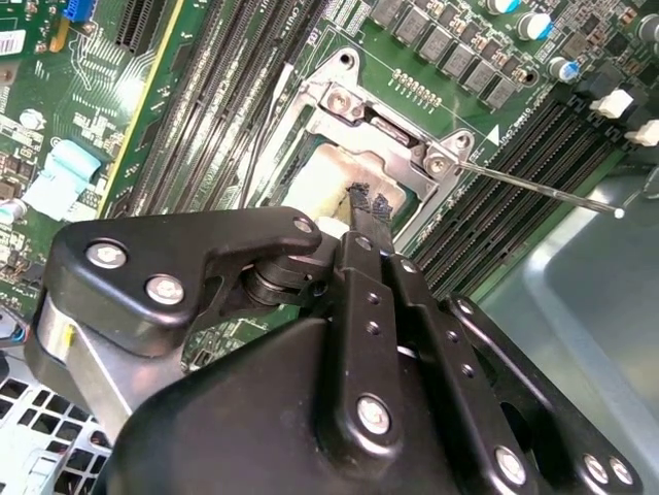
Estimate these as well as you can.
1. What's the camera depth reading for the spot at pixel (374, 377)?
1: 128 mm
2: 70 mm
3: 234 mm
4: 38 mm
2: 70 mm
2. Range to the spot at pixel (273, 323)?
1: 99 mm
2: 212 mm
2: 212 mm
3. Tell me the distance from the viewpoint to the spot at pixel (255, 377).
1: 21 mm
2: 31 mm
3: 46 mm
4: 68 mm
4: 68 mm
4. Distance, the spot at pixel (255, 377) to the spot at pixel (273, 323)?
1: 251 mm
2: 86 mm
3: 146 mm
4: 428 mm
3: 146 mm
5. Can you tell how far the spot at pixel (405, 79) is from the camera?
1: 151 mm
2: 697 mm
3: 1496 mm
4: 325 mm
1: 151 mm
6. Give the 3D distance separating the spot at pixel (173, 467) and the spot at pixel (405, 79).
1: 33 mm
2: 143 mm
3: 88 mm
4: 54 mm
2: 143 mm
